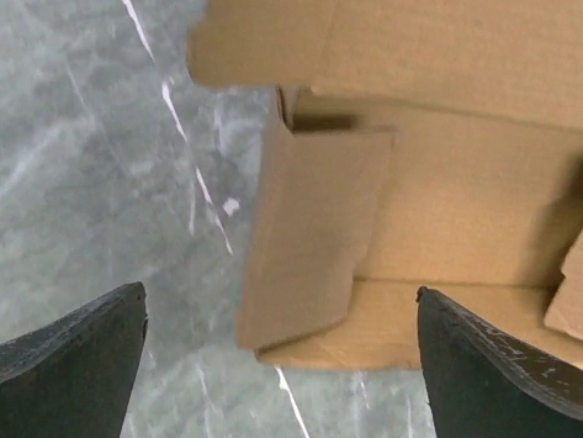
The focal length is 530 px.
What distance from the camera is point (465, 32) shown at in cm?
13.4

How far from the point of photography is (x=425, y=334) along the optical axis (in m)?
0.134

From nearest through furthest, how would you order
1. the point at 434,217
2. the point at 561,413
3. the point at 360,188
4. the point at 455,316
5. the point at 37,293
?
the point at 561,413 → the point at 455,316 → the point at 360,188 → the point at 37,293 → the point at 434,217

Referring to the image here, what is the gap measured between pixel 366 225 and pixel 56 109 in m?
0.138

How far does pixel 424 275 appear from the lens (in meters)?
0.250

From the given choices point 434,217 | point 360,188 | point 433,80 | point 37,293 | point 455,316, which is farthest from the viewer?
point 434,217

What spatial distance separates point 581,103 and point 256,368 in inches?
6.50

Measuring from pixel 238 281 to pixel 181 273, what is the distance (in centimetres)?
2.6

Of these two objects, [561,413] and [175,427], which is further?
[175,427]

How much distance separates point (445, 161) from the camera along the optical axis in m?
0.214

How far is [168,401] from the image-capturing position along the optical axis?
0.221 metres

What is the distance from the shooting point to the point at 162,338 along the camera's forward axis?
22.5cm

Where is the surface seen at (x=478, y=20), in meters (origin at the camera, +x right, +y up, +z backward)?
(0.047, 0.049, -0.132)

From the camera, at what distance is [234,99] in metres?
0.255

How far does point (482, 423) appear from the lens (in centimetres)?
9.2

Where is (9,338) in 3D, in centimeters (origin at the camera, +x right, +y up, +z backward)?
(-10.8, -4.6, -20.4)

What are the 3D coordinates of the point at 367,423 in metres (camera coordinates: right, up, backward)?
(0.037, -0.098, -0.251)

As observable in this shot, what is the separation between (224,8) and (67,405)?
0.268ft

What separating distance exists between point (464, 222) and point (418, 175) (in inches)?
1.40

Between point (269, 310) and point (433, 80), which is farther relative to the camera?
point (269, 310)

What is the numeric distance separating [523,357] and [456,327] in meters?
0.018

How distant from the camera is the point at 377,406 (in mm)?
254
